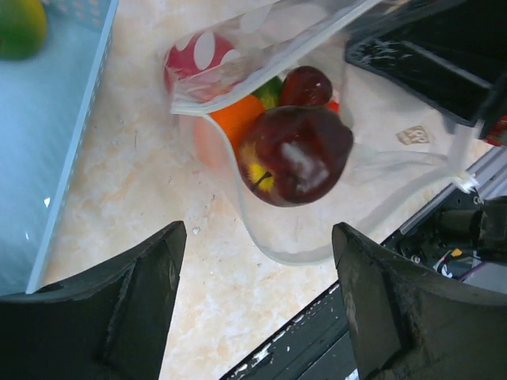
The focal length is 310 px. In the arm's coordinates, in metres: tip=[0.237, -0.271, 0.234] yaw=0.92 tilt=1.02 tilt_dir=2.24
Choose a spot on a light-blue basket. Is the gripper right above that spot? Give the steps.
Light-blue basket: pixel (48, 90)
Where the gripper would land: (189, 224)
Offset right in the image: about -0.142 m
Offset up in the image: about 0.132 m
Image right, in the arm's axes = (cos(yaw), sin(yaw)) = (cos(0.92), sin(0.92)) = (0.606, 0.796)
Image up, in the arm's axes = (-sin(yaw), cos(yaw)) = (-0.796, 0.606)
Move = offset right * image right + offset up * image up = -0.142 * (0.606, 0.796) + 0.132 * (-0.796, 0.606) = (-0.191, -0.033) m
New position = tip + move = (0.237, -0.271) + (-0.191, -0.033) = (0.046, -0.304) m
Length of the move = sqrt((-0.191)^2 + (-0.033)^2) = 0.194 m
Lined up (within 0.02 m)? 0.194 >= 0.02, so no
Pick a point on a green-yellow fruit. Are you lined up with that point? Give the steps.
Green-yellow fruit: pixel (24, 24)
Where the gripper would land: (189, 224)
Offset right in the image: about -0.149 m
Offset up in the image: about 0.166 m
Image right, in the arm's axes = (cos(yaw), sin(yaw)) = (cos(0.92), sin(0.92)) = (0.606, 0.796)
Image up, in the arm's axes = (-sin(yaw), cos(yaw)) = (-0.796, 0.606)
Move = offset right * image right + offset up * image up = -0.149 * (0.606, 0.796) + 0.166 * (-0.796, 0.606) = (-0.222, -0.018) m
New position = tip + move = (0.237, -0.271) + (-0.222, -0.018) = (0.015, -0.289) m
Length of the move = sqrt((-0.222)^2 + (-0.018)^2) = 0.223 m
Lined up (within 0.02 m)? 0.223 >= 0.02, so no
